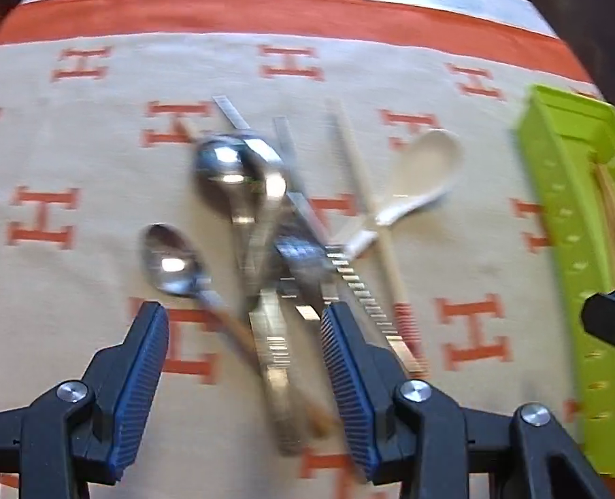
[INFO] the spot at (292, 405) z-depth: 19.8 cm
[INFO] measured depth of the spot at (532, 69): 37.5 cm
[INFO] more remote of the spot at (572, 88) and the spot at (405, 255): the spot at (572, 88)
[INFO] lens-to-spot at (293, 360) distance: 21.6 cm
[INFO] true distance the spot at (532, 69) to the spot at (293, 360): 38.6 cm
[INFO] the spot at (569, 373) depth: 23.5 cm
